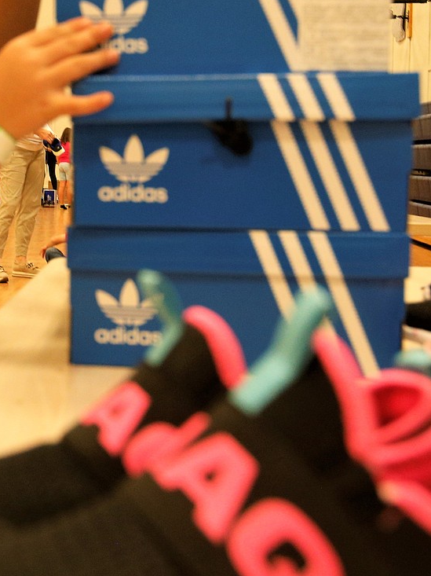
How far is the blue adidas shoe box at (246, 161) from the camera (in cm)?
67.3
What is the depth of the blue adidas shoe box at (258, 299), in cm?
68.6
